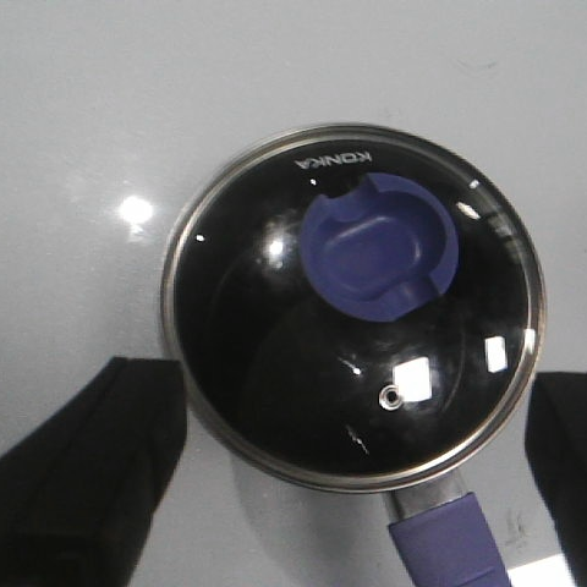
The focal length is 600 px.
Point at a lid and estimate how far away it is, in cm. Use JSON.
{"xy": [352, 299], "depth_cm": 21.6}
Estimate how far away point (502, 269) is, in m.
0.279
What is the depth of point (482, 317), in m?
0.266
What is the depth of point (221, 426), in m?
0.240
